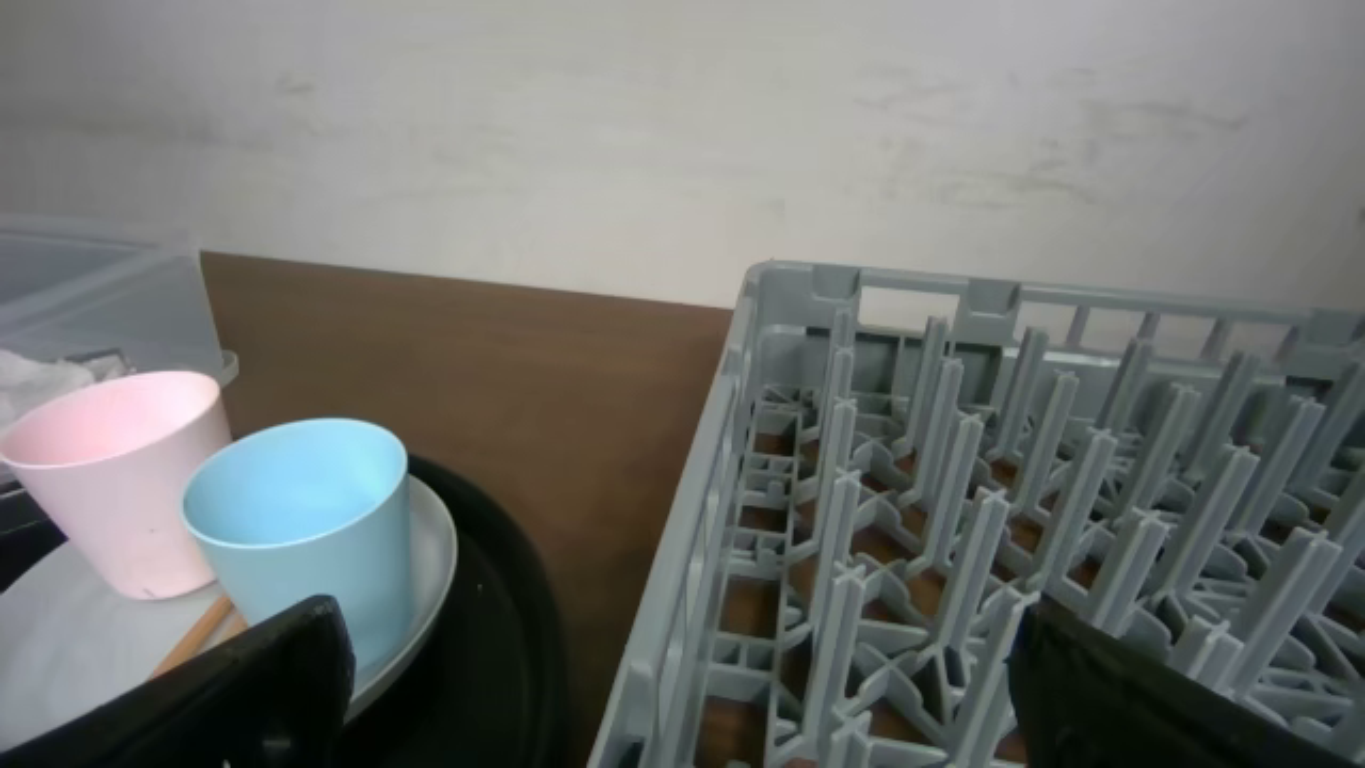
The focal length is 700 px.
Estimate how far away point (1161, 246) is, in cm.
53.1
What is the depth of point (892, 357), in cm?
45.6
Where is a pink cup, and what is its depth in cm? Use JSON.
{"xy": [118, 481], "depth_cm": 26.9}
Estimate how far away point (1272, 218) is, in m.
0.506
